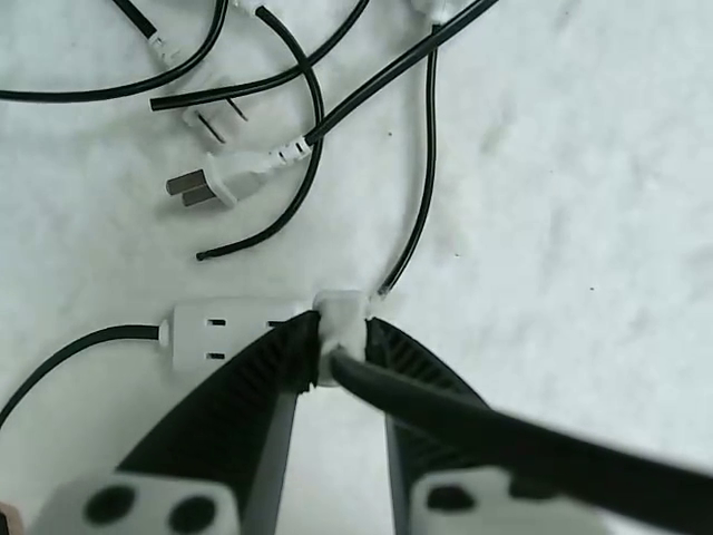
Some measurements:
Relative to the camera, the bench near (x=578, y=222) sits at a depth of 19 centimeters.
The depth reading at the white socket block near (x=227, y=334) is 20 centimeters.
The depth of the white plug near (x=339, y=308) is 14 centimeters.
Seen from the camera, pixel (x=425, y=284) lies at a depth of 19 centimeters.
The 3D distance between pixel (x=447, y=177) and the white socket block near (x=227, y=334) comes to 10 centimeters.
